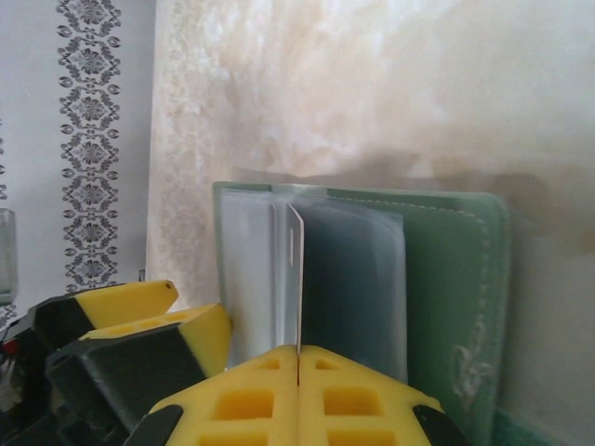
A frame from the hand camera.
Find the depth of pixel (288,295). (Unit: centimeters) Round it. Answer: 14 cm
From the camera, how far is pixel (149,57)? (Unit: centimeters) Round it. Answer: 50 cm
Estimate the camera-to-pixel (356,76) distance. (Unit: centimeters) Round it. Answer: 11 cm
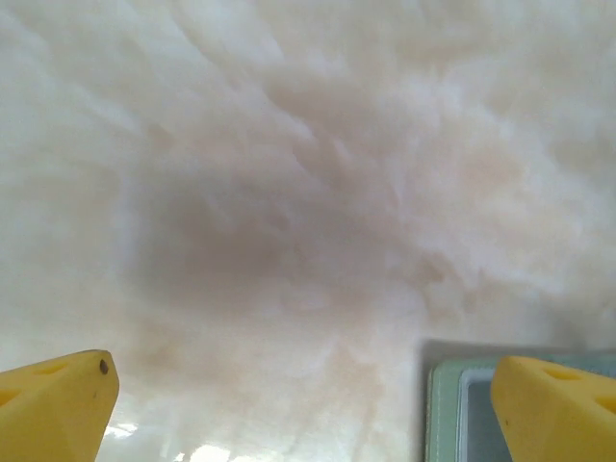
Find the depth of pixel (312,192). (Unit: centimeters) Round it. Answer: 15 cm
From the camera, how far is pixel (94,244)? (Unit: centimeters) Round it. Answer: 14 cm
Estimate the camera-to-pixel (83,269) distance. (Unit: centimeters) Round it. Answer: 14 cm
